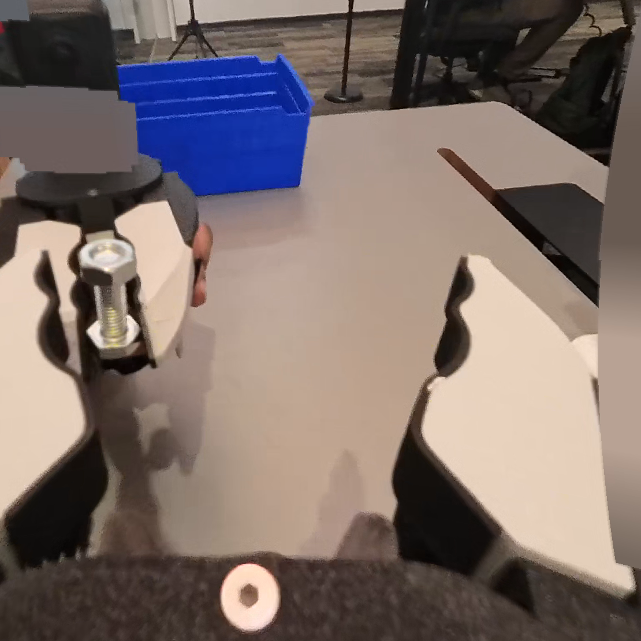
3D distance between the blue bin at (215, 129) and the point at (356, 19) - 203.6 inches
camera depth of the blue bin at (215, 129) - 18.2 inches
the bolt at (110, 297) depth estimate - 5.6 inches
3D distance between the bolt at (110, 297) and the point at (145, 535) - 6.9 inches
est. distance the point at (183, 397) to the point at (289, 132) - 12.3 inches
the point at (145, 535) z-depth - 10.3 inches
